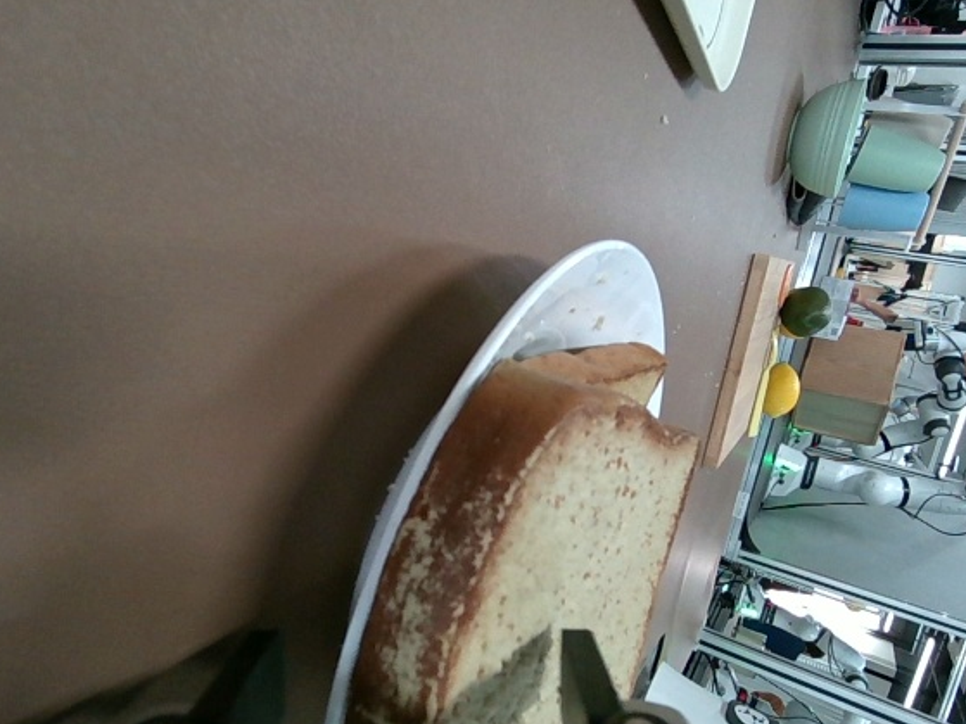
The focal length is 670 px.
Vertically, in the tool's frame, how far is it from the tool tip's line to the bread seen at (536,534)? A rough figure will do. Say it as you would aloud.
Up thirty-nine millimetres.
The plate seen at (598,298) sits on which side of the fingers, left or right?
Right.
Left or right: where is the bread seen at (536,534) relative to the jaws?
Right.
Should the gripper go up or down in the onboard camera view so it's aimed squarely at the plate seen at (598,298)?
Up.
